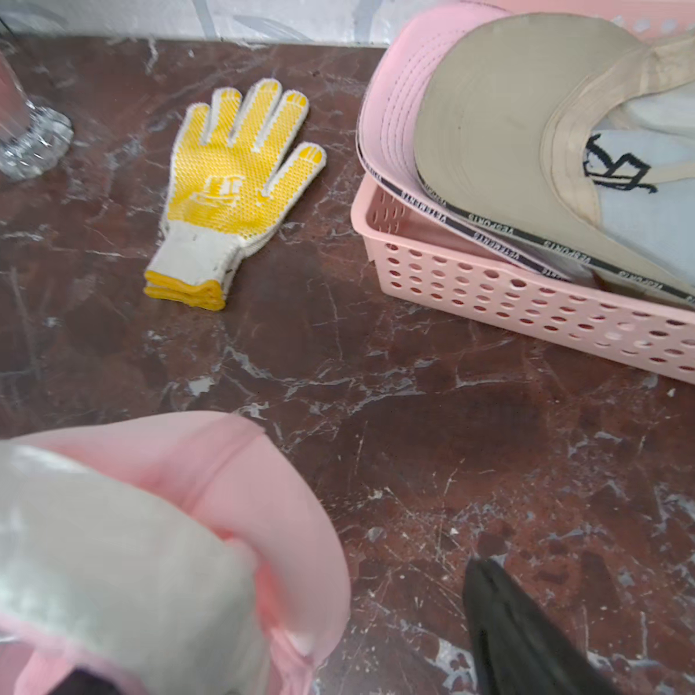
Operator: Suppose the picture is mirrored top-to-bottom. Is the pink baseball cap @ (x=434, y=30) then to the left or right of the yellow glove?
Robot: Right
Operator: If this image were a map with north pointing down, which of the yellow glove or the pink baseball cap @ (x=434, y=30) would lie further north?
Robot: The yellow glove
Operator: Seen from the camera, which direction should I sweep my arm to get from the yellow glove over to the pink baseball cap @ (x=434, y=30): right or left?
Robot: Right
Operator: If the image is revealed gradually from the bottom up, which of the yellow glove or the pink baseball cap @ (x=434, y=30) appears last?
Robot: The pink baseball cap
